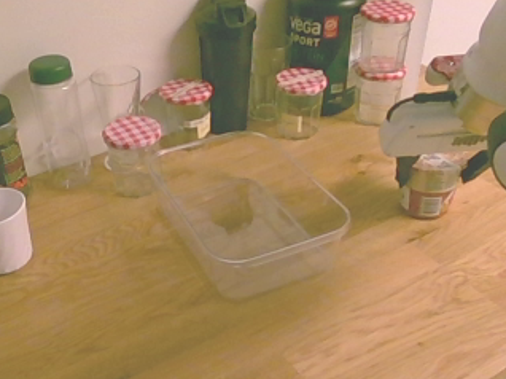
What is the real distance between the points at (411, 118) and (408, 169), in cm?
12.1
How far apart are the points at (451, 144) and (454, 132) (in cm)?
2.0
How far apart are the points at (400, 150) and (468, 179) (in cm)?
15.6
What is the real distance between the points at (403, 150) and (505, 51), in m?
0.174
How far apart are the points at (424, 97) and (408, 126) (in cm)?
3.4
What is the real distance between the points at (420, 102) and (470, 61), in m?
0.061
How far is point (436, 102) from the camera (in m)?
0.659
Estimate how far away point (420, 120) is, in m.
0.666
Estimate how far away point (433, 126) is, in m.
0.677
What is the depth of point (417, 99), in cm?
65.5
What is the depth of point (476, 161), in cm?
78.8
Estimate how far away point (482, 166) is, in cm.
78.2
